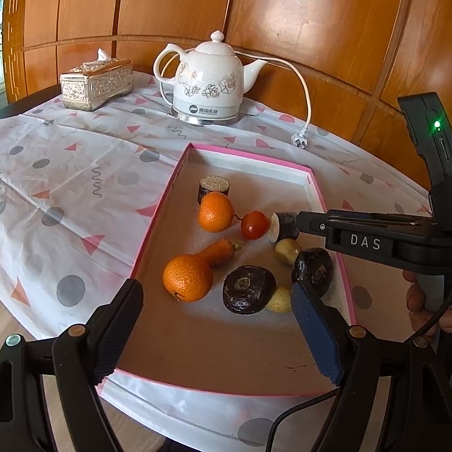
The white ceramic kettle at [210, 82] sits 40.1 cm from the camera.
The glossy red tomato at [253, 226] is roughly 3.0 cm across.
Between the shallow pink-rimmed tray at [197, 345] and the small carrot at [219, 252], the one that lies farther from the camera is the small carrot.
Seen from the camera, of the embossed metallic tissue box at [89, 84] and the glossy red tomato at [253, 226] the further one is the embossed metallic tissue box.
